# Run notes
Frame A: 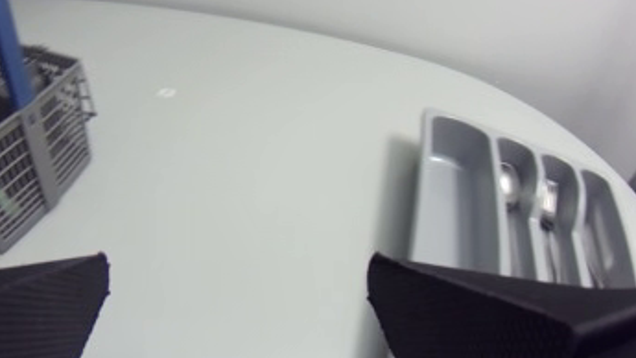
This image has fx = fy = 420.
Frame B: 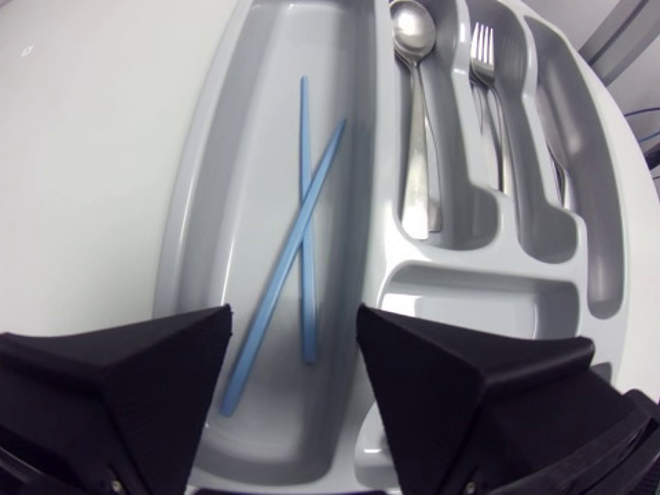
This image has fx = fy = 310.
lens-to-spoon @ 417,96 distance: 192 mm
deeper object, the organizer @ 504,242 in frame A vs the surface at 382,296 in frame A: the organizer @ 504,242 in frame A
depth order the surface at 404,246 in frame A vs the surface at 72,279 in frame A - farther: the surface at 404,246 in frame A
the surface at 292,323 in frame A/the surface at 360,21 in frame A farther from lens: the surface at 360,21 in frame A
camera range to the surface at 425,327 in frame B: 80 mm
